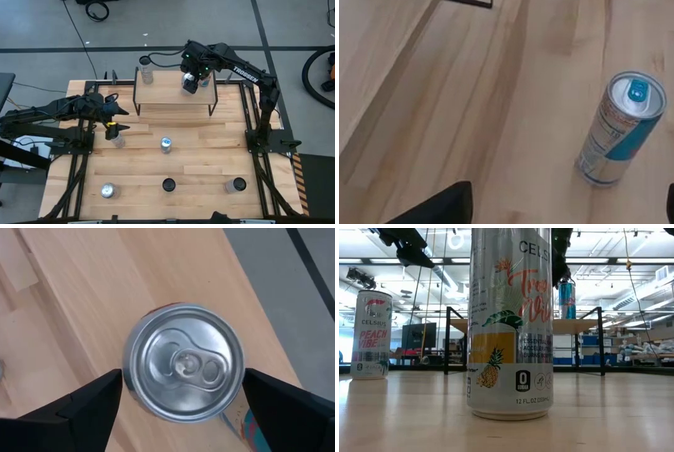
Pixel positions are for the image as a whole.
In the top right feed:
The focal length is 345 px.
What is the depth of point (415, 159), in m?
0.38
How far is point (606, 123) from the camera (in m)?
0.30
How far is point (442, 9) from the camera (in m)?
0.52
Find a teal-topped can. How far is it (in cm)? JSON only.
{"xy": [619, 130], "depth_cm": 29.4}
